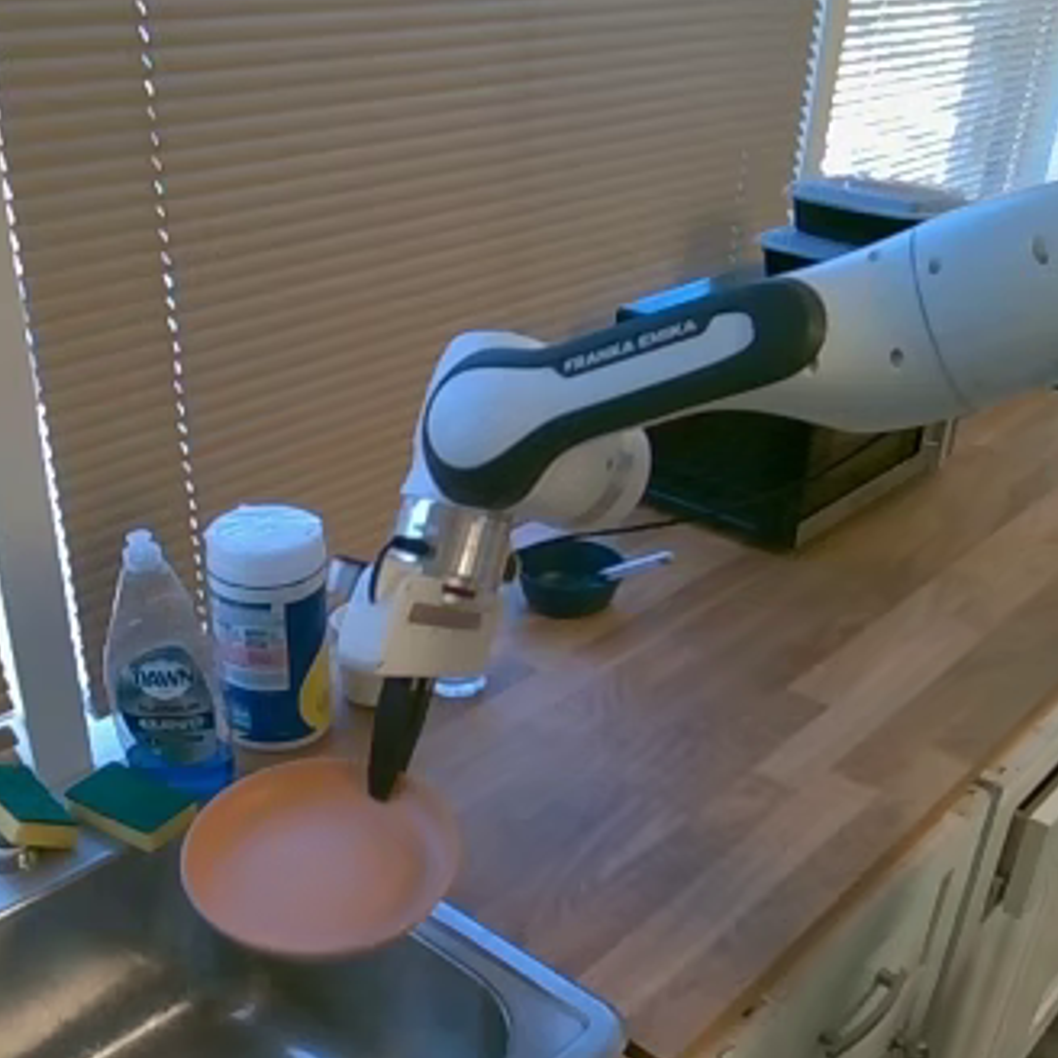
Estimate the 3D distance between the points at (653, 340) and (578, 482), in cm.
11.6
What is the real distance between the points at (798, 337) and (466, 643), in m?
0.37
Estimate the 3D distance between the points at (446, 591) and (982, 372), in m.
0.38
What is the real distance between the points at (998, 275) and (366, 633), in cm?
43.5
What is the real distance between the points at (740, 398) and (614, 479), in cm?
13.6
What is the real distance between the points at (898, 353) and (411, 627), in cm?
36.4
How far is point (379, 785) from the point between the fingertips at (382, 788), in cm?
0.8
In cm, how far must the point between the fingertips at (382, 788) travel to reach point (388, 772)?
2.0
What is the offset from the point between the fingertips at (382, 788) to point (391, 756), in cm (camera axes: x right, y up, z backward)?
0.7, 2.6, 1.7
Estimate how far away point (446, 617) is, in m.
0.98
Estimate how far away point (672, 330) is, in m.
0.76
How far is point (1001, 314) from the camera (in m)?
0.69
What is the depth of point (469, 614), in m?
1.01
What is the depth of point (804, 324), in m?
0.72
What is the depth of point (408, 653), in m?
0.93
